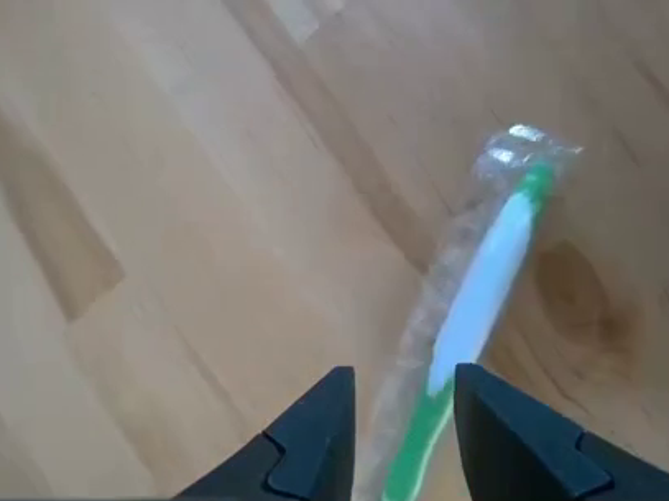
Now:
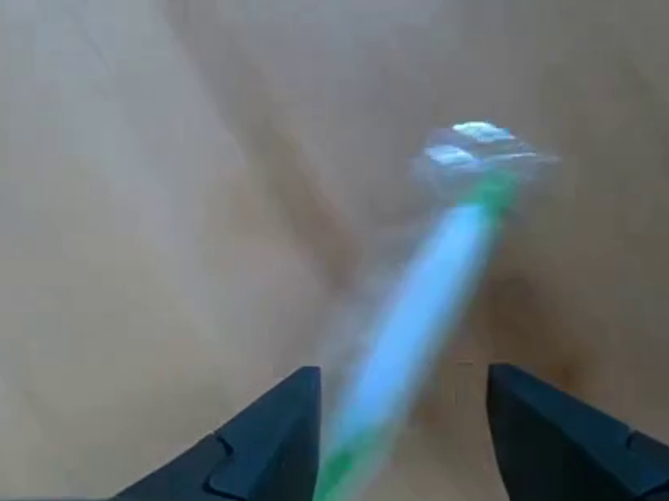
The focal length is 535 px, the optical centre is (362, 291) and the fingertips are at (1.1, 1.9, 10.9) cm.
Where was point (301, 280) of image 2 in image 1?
[392, 270]
